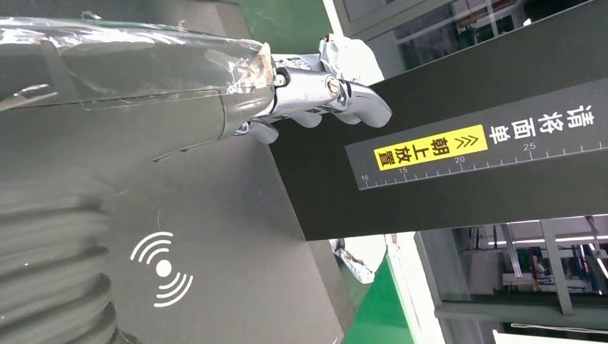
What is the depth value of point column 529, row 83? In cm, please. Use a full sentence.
Looking through the camera, point column 529, row 83 is about 21.9 cm away.
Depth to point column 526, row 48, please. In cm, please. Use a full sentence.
Point column 526, row 48 lies at roughly 21.3 cm from the camera.
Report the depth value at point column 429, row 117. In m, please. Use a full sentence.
The z-distance from the camera to point column 429, row 117 is 0.261 m.
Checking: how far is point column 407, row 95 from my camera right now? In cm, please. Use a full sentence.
Seen from the camera, point column 407, row 95 lies at a depth of 26.4 cm.
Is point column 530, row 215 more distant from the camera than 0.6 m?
nope
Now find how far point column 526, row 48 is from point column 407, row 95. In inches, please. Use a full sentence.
The straight-line distance between point column 407, row 95 and point column 526, row 48 is 3.4 in.
